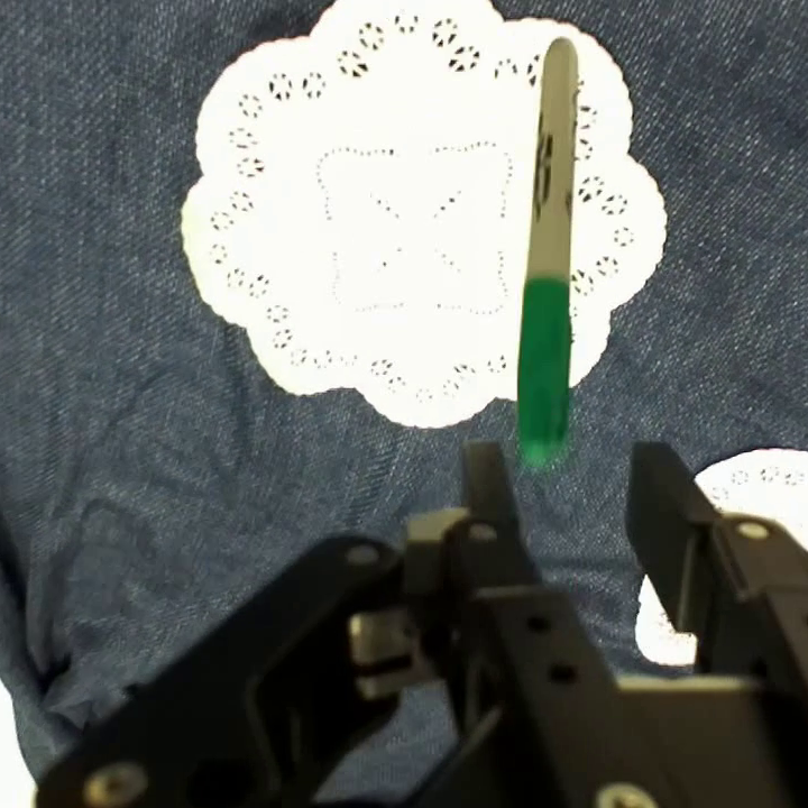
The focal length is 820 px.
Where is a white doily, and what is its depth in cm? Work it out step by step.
Pixel: (409, 225)
Edges: (181, 214), (666, 214)
Apparent span = 666 − 181 = 485 px
Real span ≈ 25.7 cm
Depth = focal length × real span ÷ apparent span = 820 × 25.7 ÷ 485 = 43.5 cm
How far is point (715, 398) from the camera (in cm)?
47.9
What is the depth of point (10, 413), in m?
0.541
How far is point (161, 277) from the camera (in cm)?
47.9
